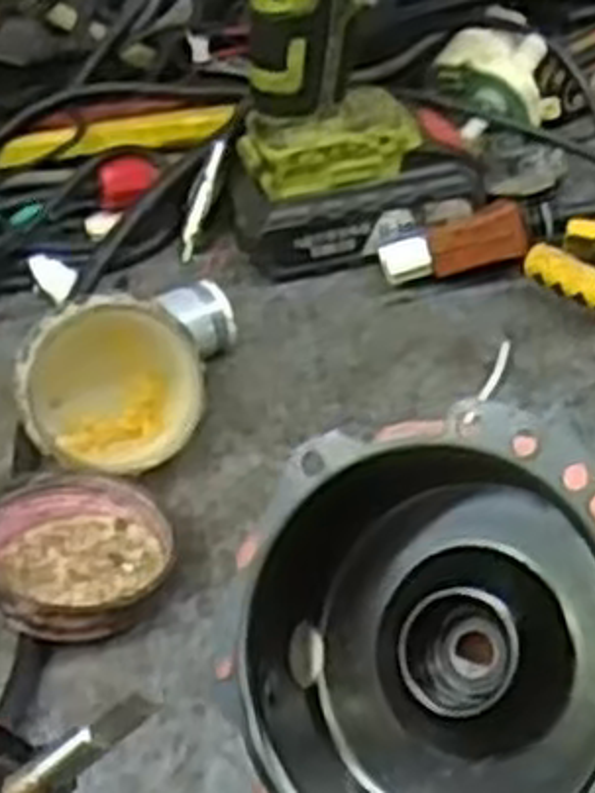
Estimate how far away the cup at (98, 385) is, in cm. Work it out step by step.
Edge pixels: (14, 385), (205, 385)
Actual size ~ 6.7 cm
Size in the image = 205 - 14 = 191 px
Focal length ~ 1400 px
Depth = focal length * actual size / size in the image = 1400 * 6.7 / 191 = 49.1 cm
